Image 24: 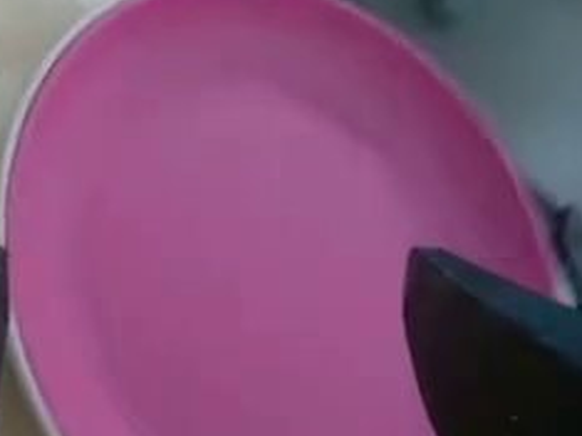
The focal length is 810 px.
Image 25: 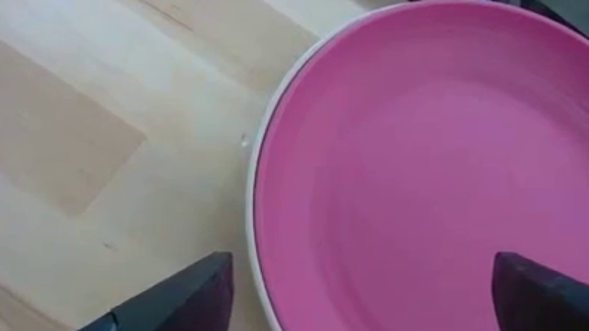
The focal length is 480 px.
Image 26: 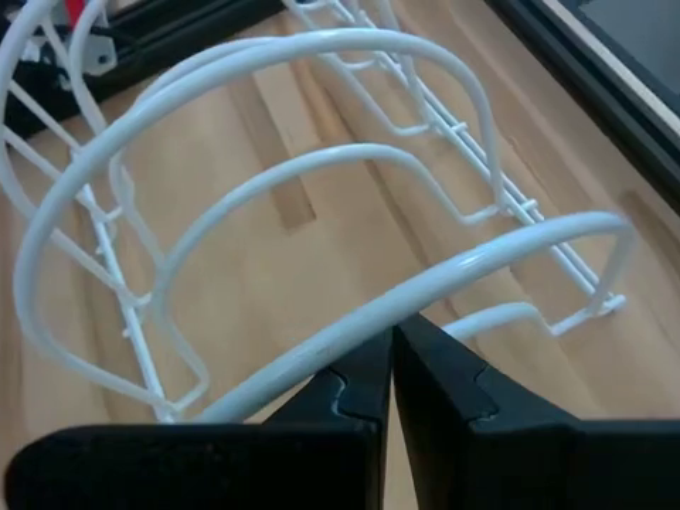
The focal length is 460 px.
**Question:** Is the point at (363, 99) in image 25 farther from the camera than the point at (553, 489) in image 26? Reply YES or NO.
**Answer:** YES

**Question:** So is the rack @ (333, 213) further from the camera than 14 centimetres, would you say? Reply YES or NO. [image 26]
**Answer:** YES

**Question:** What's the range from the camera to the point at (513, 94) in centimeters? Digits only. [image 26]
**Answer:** 29.7

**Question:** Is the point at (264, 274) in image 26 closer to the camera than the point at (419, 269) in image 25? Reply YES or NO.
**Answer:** NO

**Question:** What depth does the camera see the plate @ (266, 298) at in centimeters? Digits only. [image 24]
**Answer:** 26.4

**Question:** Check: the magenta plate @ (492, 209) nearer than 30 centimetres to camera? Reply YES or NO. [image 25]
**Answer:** YES

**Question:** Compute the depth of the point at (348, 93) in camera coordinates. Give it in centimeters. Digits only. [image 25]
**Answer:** 20.1

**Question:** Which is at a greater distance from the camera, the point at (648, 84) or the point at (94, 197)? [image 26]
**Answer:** point at (94, 197)

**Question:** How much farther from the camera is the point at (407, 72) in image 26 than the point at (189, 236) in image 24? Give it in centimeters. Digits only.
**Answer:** 6.6

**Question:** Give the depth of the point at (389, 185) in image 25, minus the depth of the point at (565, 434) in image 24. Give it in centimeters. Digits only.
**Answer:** 12.3

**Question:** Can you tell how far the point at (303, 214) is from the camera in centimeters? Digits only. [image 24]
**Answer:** 28.4

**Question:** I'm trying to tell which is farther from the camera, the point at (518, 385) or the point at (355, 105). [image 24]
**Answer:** point at (355, 105)

